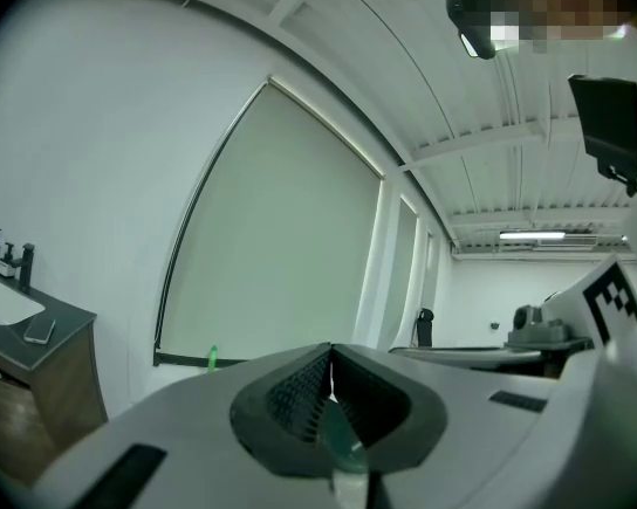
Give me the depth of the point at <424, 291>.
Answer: 2.90 metres
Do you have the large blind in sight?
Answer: yes
